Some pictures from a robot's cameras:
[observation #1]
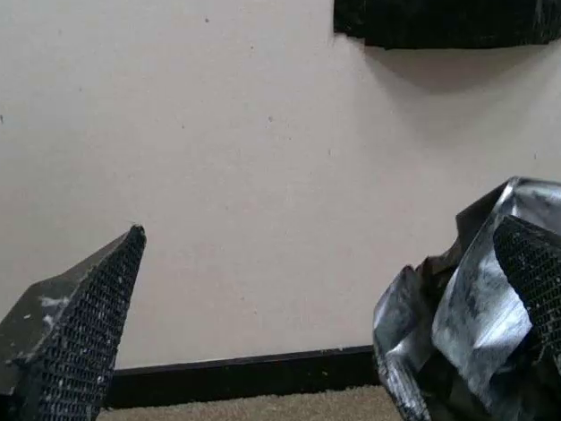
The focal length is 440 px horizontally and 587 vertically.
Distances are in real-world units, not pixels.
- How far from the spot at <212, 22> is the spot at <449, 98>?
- About 31.1cm
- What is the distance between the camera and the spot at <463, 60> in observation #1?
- About 54.7cm
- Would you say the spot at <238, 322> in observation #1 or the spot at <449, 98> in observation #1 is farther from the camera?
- The spot at <238, 322> in observation #1
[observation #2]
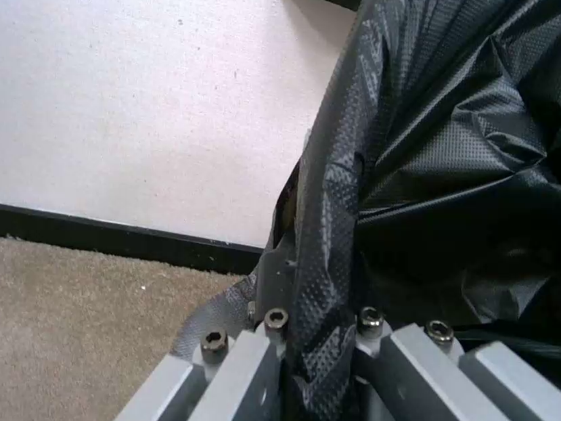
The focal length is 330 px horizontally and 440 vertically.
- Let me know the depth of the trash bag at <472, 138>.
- About 15.0cm
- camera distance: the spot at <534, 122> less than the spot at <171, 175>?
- Yes
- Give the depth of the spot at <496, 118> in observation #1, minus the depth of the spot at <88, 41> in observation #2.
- 14.1cm
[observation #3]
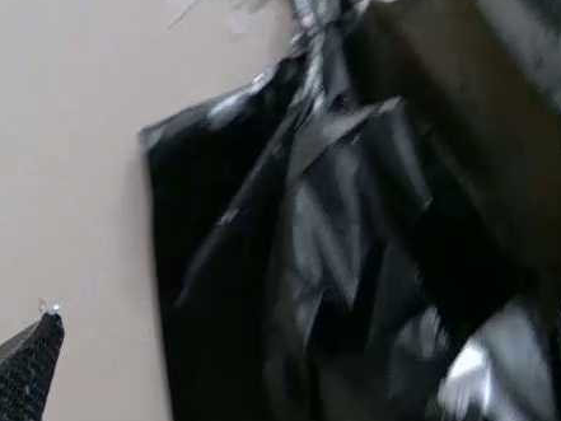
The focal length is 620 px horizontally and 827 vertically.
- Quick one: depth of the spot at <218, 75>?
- About 40.5cm
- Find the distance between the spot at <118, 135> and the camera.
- About 38.8cm
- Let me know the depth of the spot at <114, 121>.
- About 38.7cm
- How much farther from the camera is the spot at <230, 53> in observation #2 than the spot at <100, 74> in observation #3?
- 6.5cm
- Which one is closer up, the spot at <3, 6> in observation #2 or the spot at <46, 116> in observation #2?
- The spot at <3, 6> in observation #2
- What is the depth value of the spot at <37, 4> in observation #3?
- About 37.1cm
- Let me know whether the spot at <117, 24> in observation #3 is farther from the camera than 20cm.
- Yes
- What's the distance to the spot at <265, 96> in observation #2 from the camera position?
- About 48.1cm
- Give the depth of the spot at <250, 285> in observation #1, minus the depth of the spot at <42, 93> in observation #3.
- 26.0cm
